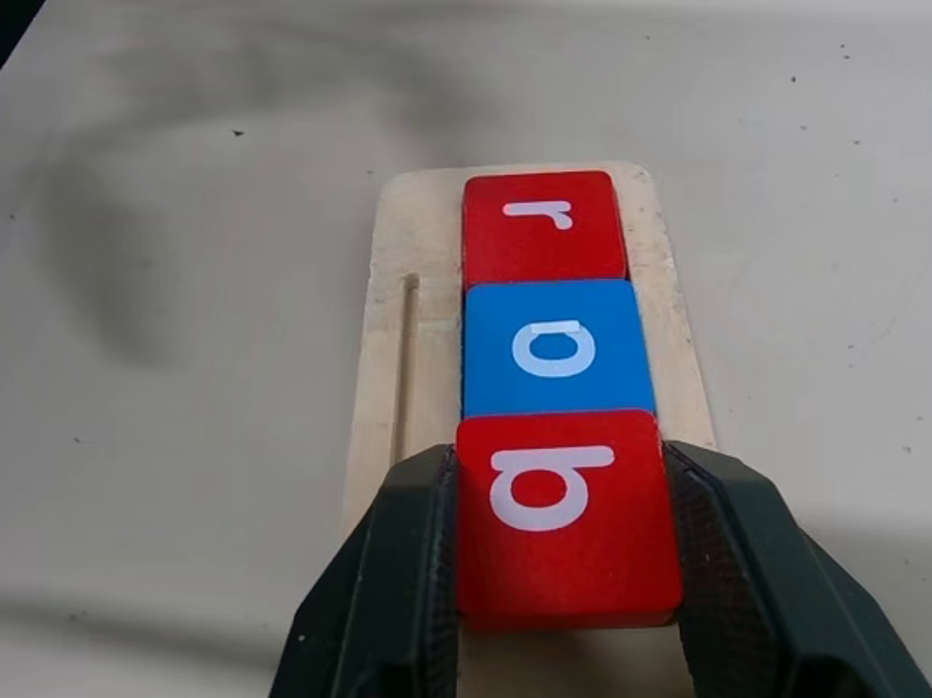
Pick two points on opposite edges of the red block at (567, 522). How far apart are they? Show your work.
Real size ~ 3.1 cm
Opposite edges: (565, 414), (569, 627)
Size in the image = sqrt((569 - 565)**2 + (627 - 414)**2) = 213 px
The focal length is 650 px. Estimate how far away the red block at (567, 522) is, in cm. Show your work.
Distance = focal length * real size / size in the image = 650 * 3.1 / 213 = 9.5 cm
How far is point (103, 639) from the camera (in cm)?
9.9
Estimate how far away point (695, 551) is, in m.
0.08
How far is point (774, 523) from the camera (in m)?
0.07
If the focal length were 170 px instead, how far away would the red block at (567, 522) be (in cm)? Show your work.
Distance = focal length * real size / size in the image = 170 * 3.1 / 213 = 2.5 cm
